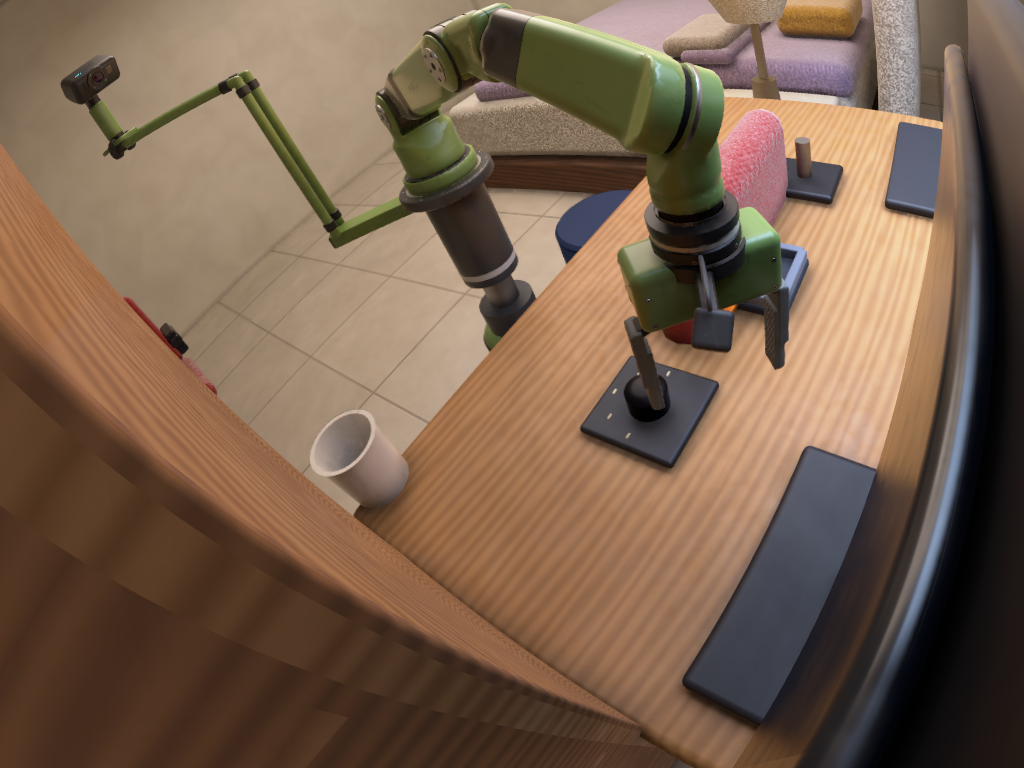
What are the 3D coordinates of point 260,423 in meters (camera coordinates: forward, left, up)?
(2.240, 1.181, -0.185)

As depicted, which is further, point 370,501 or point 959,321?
point 370,501

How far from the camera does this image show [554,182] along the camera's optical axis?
2551 millimetres

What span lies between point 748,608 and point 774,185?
63.4cm

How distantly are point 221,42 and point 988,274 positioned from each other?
439.5 cm

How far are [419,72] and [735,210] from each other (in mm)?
399

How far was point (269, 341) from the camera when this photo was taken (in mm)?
2736

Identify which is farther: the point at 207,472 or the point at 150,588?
the point at 207,472

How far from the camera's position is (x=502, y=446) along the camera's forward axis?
66.1cm

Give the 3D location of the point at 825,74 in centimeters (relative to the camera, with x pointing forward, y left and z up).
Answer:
(134.9, -108.9, 107.6)

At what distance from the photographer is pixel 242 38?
2967 millimetres

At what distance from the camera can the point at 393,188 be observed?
3.563 m

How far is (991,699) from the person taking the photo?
0.117ft

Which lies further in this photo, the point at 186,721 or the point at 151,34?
the point at 151,34

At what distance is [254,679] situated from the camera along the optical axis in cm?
8.1

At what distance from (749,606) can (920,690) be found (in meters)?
0.397

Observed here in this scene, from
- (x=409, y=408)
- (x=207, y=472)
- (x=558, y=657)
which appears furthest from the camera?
(x=409, y=408)

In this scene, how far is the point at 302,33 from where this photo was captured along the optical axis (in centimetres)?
329.0

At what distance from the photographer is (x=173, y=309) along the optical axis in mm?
3316

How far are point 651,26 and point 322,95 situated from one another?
2.748 m

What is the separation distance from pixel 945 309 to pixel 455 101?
5.325 metres

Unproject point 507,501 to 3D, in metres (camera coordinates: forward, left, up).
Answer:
(0.603, 0.005, -0.139)

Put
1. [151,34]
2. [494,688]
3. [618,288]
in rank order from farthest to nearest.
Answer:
[151,34], [618,288], [494,688]
